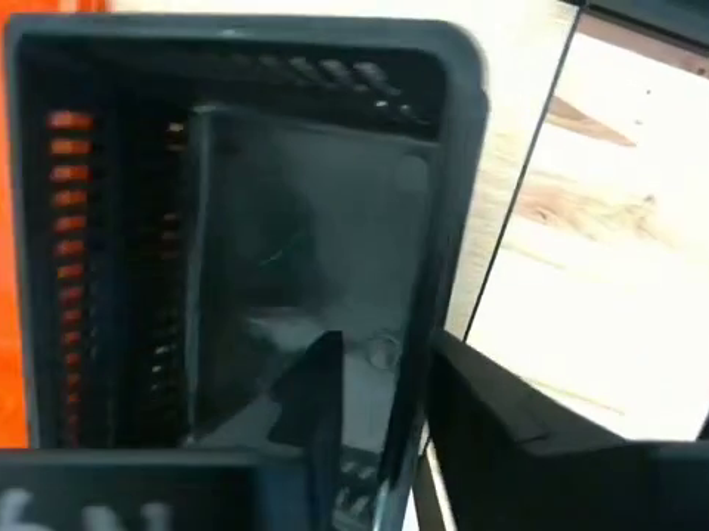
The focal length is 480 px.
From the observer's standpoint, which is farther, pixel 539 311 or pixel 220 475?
pixel 539 311

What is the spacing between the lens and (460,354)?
90mm

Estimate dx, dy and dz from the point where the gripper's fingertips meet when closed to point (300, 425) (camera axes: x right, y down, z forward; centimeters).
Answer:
(-1.3, 0.2, -4.7)

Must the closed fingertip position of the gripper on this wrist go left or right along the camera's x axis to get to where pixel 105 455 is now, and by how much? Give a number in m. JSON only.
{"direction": "left", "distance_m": 0.025}

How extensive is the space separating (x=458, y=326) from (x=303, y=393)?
0.636 feet

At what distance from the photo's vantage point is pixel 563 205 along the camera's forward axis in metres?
0.241

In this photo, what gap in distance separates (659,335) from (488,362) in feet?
0.706

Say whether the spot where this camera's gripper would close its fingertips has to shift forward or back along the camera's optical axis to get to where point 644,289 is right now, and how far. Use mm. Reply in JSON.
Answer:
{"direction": "forward", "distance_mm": 139}

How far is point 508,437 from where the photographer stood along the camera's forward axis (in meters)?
0.063

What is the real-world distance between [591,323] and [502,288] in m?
0.050

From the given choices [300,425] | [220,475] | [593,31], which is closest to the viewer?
[220,475]

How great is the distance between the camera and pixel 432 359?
9.3 cm

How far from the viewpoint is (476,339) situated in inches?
10.11

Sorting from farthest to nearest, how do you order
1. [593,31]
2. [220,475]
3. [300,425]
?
1. [593,31]
2. [300,425]
3. [220,475]

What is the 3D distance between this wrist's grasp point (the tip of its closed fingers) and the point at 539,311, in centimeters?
17.0

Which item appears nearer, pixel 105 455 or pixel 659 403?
pixel 105 455

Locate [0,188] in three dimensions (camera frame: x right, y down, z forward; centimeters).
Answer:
(-17.8, -3.9, 23.1)

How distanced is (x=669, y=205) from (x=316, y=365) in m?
0.230

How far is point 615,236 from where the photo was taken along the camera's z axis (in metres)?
0.244

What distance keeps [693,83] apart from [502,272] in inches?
4.82

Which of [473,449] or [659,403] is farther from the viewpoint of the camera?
[659,403]

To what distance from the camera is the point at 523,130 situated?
0.768ft

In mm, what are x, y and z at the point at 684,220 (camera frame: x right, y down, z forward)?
(163, -22, 241)

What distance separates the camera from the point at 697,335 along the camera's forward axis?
25.3 cm

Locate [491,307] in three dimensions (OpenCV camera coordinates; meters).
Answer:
(0.071, 0.022, 0.253)

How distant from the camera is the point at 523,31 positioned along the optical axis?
0.737 feet

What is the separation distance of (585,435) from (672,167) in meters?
0.225
